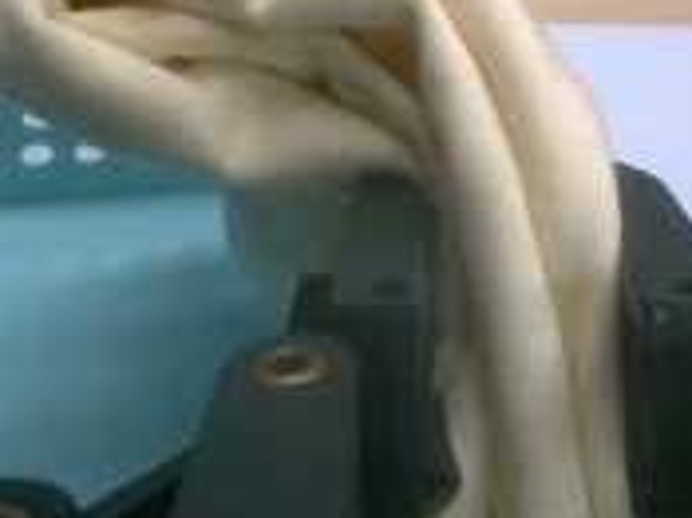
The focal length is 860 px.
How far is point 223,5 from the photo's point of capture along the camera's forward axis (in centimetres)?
9.1

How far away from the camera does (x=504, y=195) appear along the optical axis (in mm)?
83

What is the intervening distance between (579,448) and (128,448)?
17.7 centimetres

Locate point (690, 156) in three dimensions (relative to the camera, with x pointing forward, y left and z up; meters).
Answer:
(0.403, -0.168, 0.050)

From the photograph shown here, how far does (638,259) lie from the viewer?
0.270 feet

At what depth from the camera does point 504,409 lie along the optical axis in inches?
3.37

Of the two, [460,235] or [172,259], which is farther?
[172,259]

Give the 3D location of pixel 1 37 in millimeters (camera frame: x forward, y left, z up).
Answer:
(95, 37, 24)

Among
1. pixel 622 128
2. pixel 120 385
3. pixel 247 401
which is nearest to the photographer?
pixel 247 401

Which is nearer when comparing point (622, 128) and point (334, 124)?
point (334, 124)

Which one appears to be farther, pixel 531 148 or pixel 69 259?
pixel 69 259

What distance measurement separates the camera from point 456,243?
0.282 ft

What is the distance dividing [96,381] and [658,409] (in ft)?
0.648

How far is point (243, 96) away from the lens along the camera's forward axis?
9.7 centimetres

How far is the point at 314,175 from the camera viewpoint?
9.9cm

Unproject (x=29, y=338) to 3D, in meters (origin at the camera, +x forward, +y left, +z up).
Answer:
(0.248, 0.087, -0.021)

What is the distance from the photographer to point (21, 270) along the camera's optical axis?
0.259 metres

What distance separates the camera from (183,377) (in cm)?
25.5

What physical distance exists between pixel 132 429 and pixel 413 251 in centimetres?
17.8

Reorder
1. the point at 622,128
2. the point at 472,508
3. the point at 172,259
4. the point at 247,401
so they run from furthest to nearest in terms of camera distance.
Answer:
the point at 622,128, the point at 172,259, the point at 472,508, the point at 247,401

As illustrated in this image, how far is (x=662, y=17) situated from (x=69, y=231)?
39.9cm

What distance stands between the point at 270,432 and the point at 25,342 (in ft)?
0.658

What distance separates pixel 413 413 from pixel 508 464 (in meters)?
0.014
